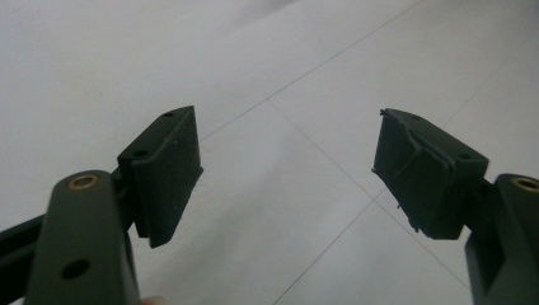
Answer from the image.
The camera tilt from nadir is 30°.
